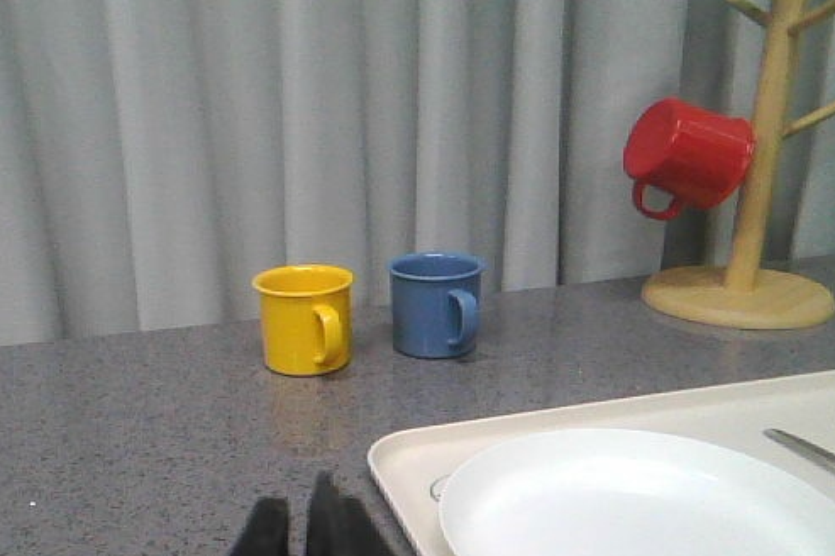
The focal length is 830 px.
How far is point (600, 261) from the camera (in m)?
0.828
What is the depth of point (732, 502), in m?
0.431
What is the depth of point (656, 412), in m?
0.542
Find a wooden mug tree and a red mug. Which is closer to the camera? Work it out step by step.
Wooden mug tree: at (742, 295), depth ≈ 72.7 cm
Red mug: at (686, 150), depth ≈ 65.9 cm
Depths: 65.9 < 72.7
Closer to the camera: red mug
